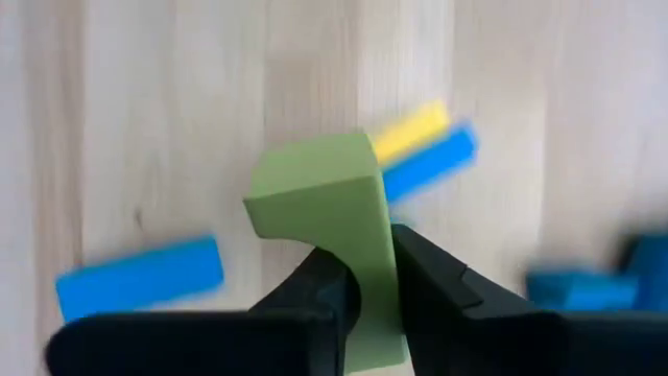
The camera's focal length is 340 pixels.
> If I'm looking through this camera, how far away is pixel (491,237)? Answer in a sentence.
From the viewpoint of this photo, pixel (491,237) is 6.7 in away.
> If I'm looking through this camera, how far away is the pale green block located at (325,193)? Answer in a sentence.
From the viewpoint of this photo, the pale green block located at (325,193) is 2.9 in away.
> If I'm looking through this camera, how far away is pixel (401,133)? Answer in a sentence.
From the viewpoint of this photo, pixel (401,133) is 5.7 in away.
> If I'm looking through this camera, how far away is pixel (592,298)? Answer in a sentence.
From the viewpoint of this photo, pixel (592,298) is 5.5 in away.
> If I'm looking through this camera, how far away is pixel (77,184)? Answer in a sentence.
From the viewpoint of this photo, pixel (77,184) is 6.8 in away.
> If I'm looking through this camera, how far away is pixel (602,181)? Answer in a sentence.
From the viewpoint of this photo, pixel (602,181) is 6.6 in away.
